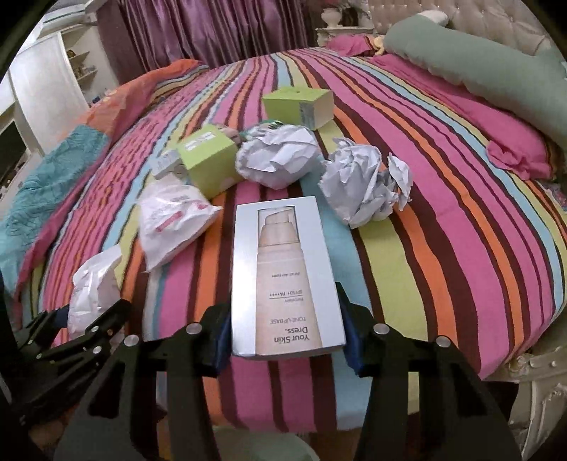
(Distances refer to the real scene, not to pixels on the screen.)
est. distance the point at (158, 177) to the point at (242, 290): 0.230 m
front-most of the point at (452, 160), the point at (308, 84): The point at (452, 160)
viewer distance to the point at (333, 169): 0.145 m
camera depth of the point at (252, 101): 0.392 m
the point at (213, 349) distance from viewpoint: 0.068 m
